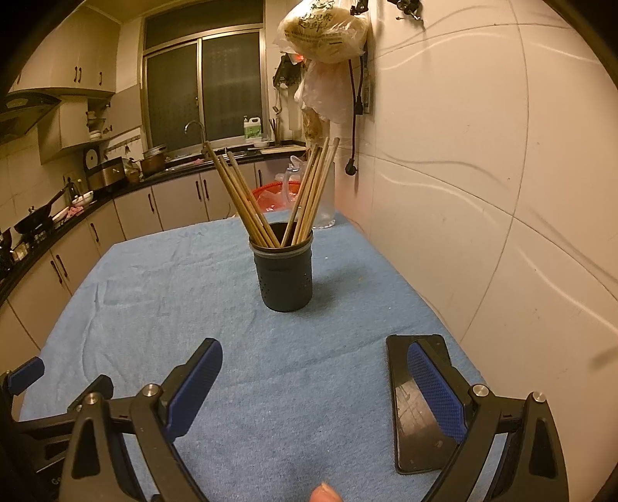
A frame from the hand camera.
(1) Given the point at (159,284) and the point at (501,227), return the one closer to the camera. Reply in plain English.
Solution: In this photo, of the point at (159,284) and the point at (501,227), the one closer to the camera is the point at (501,227).
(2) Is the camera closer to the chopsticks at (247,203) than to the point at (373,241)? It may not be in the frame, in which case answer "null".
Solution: Yes
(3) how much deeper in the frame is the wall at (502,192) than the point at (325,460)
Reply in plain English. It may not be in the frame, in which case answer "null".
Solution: The camera's distance to the wall at (502,192) is greater than its distance to the point at (325,460) by 8.1 centimetres.
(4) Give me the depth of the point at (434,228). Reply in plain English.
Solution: Relative to the camera, the point at (434,228) sits at a depth of 41.8 centimetres.
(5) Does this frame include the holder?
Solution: Yes
